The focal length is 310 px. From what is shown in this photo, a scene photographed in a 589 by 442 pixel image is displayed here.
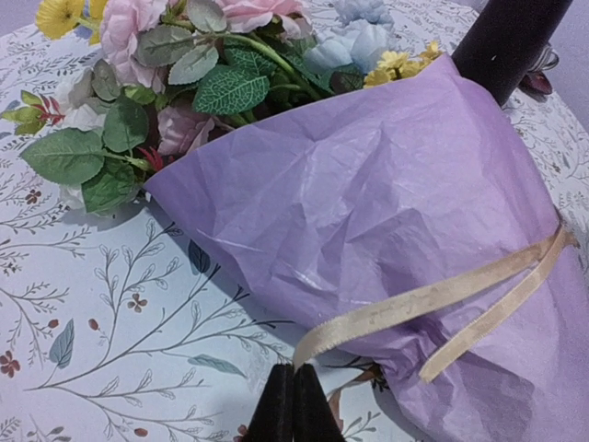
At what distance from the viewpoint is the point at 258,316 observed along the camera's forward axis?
183mm

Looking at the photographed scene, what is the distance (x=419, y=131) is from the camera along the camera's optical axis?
5.72 inches

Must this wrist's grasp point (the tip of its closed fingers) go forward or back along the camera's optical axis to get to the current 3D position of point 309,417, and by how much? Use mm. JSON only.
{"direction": "back", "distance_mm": 31}

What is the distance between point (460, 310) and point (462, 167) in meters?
0.07

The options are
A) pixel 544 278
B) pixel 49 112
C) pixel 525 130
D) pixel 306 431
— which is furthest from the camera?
pixel 525 130

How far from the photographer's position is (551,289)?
0.435 ft

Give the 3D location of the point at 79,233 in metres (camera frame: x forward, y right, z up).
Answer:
(0.183, -0.147, -0.011)

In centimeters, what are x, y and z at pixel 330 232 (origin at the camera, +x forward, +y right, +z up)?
(13.9, 1.7, -0.7)

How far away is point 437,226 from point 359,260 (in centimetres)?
3.9

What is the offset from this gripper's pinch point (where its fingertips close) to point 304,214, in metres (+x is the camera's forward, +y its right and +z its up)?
(0.047, 0.005, 0.053)

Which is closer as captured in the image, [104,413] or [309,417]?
[309,417]

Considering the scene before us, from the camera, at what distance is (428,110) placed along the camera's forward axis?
150 millimetres

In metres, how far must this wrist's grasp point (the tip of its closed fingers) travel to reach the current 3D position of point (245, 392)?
0.09

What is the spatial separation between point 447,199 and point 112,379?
0.679 ft

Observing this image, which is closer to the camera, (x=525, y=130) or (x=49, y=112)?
(x=49, y=112)

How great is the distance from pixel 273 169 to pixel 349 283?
0.06m

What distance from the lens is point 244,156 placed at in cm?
13.9

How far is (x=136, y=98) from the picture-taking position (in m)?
0.17

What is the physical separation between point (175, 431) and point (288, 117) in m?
0.18

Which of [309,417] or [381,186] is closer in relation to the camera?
[309,417]

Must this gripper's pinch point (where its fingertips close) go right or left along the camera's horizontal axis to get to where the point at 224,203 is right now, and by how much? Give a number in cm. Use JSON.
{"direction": "left", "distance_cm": 3.2}

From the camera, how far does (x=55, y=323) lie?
15.3 cm

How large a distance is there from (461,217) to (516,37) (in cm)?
28.7

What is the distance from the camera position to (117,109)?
17.3cm

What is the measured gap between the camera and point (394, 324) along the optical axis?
12.5cm

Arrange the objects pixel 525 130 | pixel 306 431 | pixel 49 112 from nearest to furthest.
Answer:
pixel 306 431 → pixel 49 112 → pixel 525 130

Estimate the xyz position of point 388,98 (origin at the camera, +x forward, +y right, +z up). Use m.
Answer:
(0.149, 0.050, 0.061)
